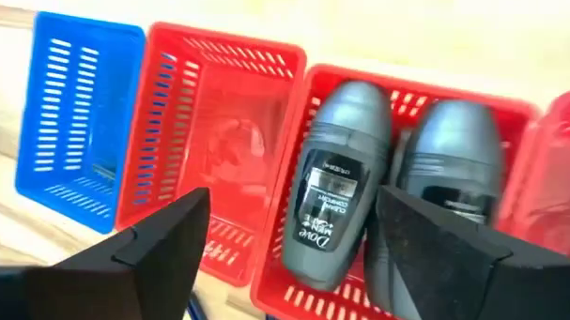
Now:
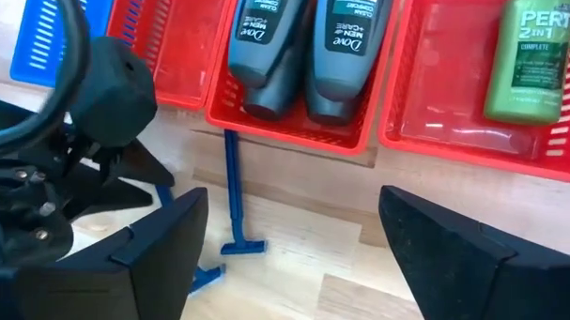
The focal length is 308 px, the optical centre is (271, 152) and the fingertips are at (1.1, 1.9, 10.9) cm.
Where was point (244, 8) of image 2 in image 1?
[304, 203]
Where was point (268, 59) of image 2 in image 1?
[332, 268]
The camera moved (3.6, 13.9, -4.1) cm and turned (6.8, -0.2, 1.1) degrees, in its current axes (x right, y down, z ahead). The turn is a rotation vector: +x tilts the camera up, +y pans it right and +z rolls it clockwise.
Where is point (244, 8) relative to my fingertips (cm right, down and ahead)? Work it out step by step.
In image 1: (304, 203)
Lens distortion: small
With the camera's turn undone = (304, 203) rotated by (-6.8, 0.2, -1.1) degrees = (307, 241)
Shift in y = 241 − 8 = 233 px
Pixels from centre = 241 − 152 = 89 px
Depth = (focal length × move down − pixels from centre × move ahead) / shift = (308 × 13.9 − 89 × (-4.1)) / 233 = (4281.2 − (-364.9)) / 233 = 4646.1 / 233 = 19.9 cm
Right of the camera = (x − centre x) × depth / focal length = (244 − 271) × 19.9 / 308 = -1.7 cm
Down from the camera = (y − centre y) × depth / focal length = (8 − 152) × 19.9 / 308 = -9.3 cm
Offset = (right, down, depth) − fingertips = (-1.7, -9.3, 19.9) − (1.1, 1.9, 10.9) = (-2.8, -11.2, 9.0) cm
Would closing now pinch that exact spot? no
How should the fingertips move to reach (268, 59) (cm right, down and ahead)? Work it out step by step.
In image 1: (332, 268)
Lens distortion: small
With the camera's turn undone = (332, 268) rotated by (-6.8, 0.2, -1.1) degrees = (339, 311)
Shift in y = 311 − 59 = 252 px
Pixels from centre = 311 − 152 = 159 px
Depth = (focal length × move down − pixels from centre × move ahead) / shift = (308 × 13.9 − 159 × (-4.1)) / 252 = (4281.2 − (-651.9)) / 252 = 4933.1 / 252 = 19.6 cm
Right of the camera = (x − centre x) × depth / focal length = (268 − 271) × 19.6 / 308 = -0.2 cm
Down from the camera = (y − centre y) × depth / focal length = (59 − 152) × 19.6 / 308 = -5.9 cm
Offset = (right, down, depth) − fingertips = (-0.2, -5.9, 19.6) − (1.1, 1.9, 10.9) = (-1.3, -7.8, 8.7) cm
Would closing now pinch that exact spot? no
